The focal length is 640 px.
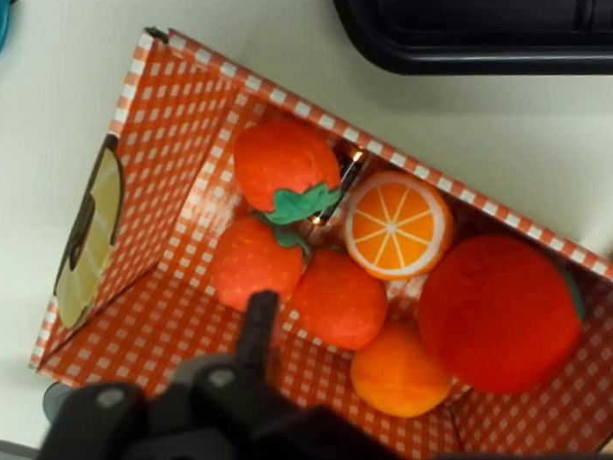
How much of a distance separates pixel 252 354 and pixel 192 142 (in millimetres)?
221

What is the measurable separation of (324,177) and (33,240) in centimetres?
20.4

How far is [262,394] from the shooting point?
11.0 centimetres

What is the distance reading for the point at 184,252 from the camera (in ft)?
1.260

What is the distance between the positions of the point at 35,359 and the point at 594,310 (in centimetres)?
28.0

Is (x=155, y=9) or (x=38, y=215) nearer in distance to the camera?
(x=155, y=9)

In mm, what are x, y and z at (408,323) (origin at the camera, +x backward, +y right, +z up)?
(-377, 61, -56)

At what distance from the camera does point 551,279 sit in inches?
11.58

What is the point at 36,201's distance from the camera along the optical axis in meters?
0.390

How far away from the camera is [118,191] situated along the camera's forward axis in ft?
0.813

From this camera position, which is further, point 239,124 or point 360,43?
point 239,124

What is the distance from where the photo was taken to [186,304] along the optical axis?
0.383 metres

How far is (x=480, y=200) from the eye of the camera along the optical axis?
0.835ft

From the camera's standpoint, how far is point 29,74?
358 mm

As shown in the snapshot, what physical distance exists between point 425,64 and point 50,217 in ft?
0.795

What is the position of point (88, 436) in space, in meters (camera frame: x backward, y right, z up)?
(-0.100, -0.034, -0.032)

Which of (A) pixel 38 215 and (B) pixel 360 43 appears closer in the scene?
(B) pixel 360 43
